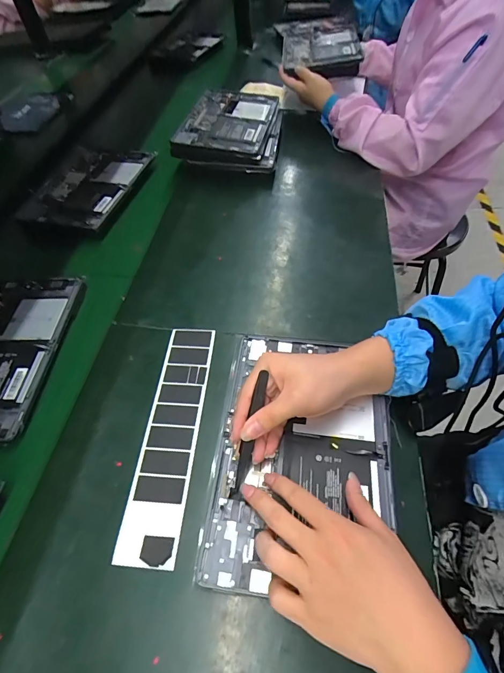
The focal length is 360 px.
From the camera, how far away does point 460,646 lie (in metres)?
0.22

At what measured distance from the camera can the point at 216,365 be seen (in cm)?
44.2

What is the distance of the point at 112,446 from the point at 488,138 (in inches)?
35.09

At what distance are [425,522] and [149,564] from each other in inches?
10.26

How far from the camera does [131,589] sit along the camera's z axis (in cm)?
31.4

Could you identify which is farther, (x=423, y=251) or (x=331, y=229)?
(x=423, y=251)

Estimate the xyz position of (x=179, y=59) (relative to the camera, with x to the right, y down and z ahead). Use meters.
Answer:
(-0.199, -0.766, 0.987)

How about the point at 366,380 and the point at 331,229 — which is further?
the point at 331,229

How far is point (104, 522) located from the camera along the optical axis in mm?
345

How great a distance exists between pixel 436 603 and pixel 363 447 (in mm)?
136

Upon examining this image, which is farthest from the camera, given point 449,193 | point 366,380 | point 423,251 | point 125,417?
point 423,251

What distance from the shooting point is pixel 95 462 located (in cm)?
37.4

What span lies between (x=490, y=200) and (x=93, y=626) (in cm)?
212.7

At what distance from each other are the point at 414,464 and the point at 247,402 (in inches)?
7.51

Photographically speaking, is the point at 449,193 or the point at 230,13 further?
the point at 230,13

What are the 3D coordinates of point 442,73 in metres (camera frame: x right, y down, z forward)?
(0.324, -0.449, 0.609)

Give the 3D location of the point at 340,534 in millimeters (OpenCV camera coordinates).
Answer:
(65, 146, 264)

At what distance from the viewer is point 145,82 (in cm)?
112.4

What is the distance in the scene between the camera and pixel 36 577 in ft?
1.04

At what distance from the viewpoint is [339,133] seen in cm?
71.2

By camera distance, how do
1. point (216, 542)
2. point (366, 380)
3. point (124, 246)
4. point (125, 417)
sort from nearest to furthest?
point (216, 542), point (366, 380), point (125, 417), point (124, 246)

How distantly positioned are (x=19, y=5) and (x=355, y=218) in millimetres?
1182

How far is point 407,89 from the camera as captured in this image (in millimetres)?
705
